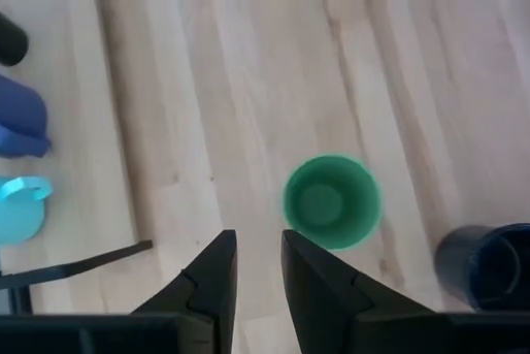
### How far do the arm's fingertips sit from the black mug at column 496, row 262 (inches)?
15.4 in

### How far off are the gripper fingertips from the green cup (inches)?
12.5 in

### is the cyan mug at column 1, row 204 more right than the gripper fingers
(yes/no)
No

